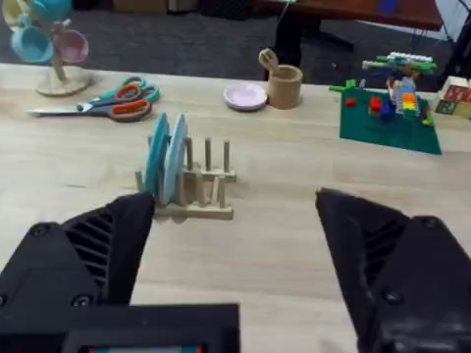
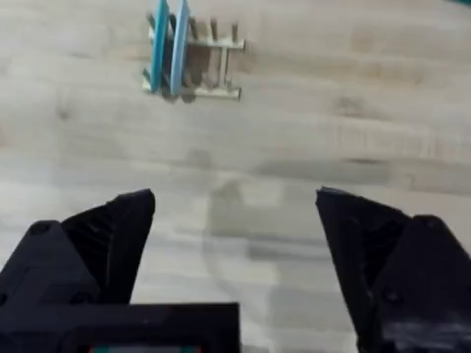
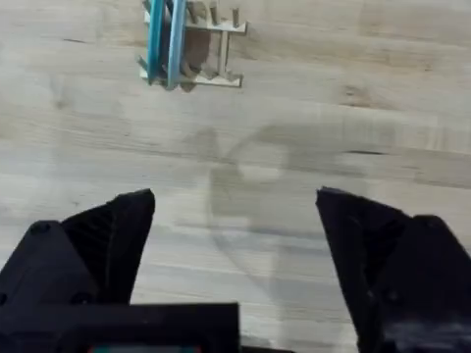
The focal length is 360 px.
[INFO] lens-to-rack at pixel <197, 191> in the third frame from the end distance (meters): 0.472
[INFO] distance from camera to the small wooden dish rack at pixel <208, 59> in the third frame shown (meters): 0.462
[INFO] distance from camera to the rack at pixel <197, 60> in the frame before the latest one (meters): 0.484
